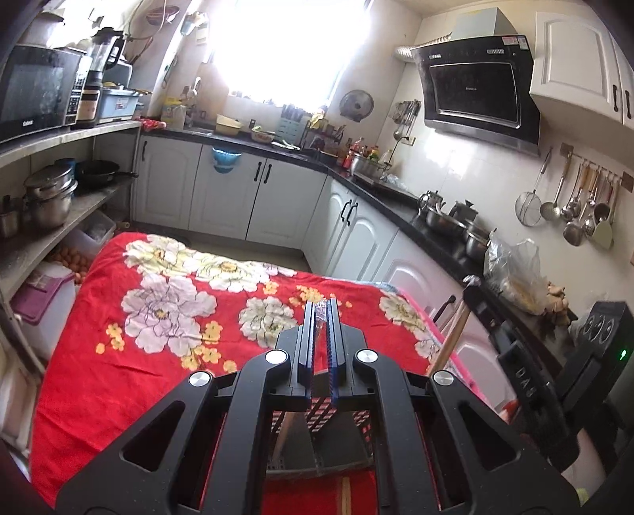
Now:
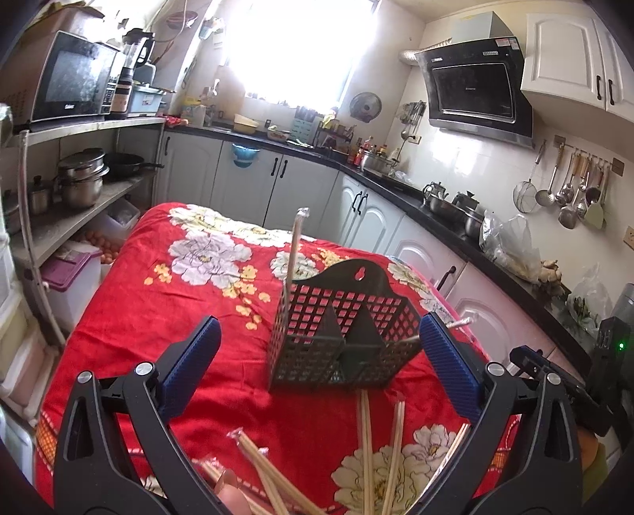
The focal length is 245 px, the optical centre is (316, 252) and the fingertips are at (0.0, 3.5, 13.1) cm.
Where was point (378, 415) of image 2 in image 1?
[360, 508]
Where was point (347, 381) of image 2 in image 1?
[326, 468]
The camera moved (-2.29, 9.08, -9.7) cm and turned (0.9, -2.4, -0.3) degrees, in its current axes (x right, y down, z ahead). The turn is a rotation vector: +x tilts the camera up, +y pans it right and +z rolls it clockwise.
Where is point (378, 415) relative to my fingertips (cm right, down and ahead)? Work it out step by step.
Same point in image 1: (360, 508)
Lens distortion: too large to triangulate
Depth ≈ 26.1 cm
Right of the camera ≈ 8.2 cm
Down from the camera ≈ 21.4 cm
Offset = (right, down, depth) − fingertips = (8.2, 21.4, 26.1) − (0.0, 3.5, 13.1) = (8.2, 17.9, 13.0) cm
Between the fingers? no
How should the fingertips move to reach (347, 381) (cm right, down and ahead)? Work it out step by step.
Same point in image 1: (326, 468)
Lens distortion: too large to triangulate
Depth ≈ 28.6 cm
Right of the camera ≈ 4.1 cm
Down from the camera ≈ 16.9 cm
Offset = (right, down, depth) − fingertips = (4.1, 16.9, 28.6) − (0.0, 3.5, 13.1) = (4.1, 13.4, 15.5) cm
Between the fingers? no
